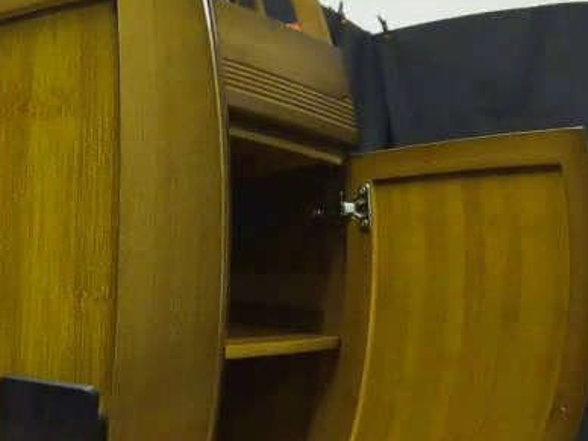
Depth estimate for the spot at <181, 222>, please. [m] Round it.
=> about 0.14 meters
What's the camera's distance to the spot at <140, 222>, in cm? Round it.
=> about 14 centimeters
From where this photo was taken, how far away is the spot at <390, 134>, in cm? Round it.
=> about 141 centimeters
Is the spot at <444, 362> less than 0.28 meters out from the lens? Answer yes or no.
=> no
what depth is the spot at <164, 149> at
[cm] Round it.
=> about 14 centimeters
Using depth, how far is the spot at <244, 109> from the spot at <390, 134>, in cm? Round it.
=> about 106 centimeters
